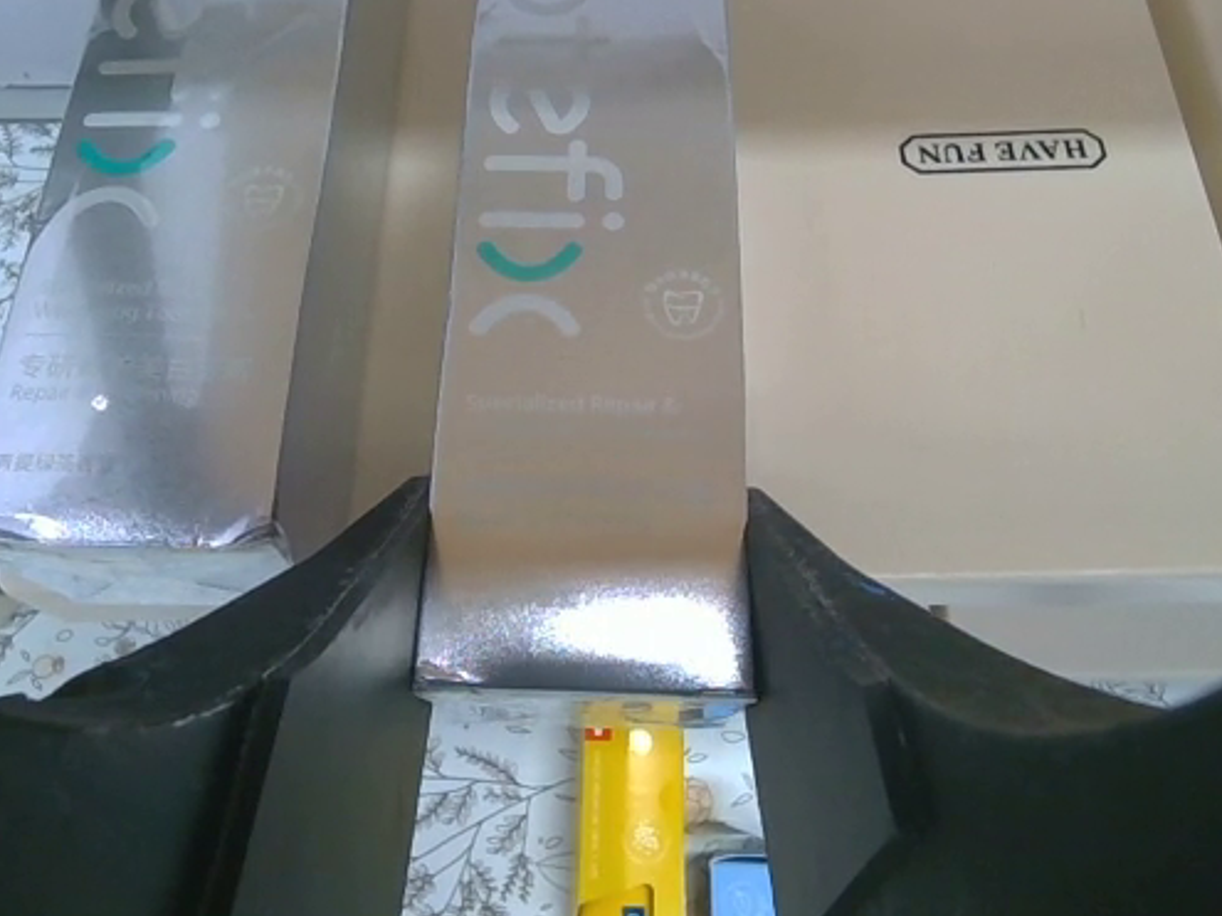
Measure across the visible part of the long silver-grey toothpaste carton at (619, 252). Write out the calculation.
Actual size ≈ 4.1 cm
Endpoints: (455, 245), (736, 258)
Apparent size = √((736 − 455)² + (258 − 245)²) = 281 px
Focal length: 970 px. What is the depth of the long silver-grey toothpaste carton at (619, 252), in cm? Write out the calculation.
Depth = focal length × actual size ÷ apparent size = 970 × 4.1 ÷ 281 = 14.2 cm
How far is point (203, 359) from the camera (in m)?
0.13
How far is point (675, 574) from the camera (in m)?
0.12
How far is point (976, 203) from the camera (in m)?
0.19
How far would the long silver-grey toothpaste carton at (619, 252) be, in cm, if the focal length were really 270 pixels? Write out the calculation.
Depth = focal length × actual size ÷ apparent size = 270 × 4.1 ÷ 281 = 3.9 cm
